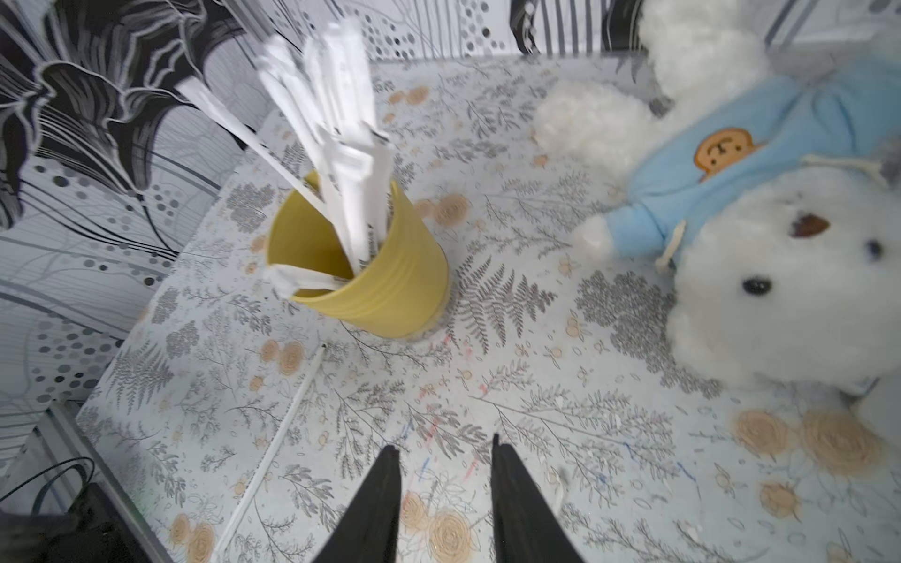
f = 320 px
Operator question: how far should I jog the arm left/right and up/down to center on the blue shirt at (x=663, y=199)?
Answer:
right 16.6 cm, then up 3.2 cm
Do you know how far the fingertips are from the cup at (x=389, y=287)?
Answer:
15.0 cm
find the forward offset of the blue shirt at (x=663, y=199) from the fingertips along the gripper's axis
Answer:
18.4 cm
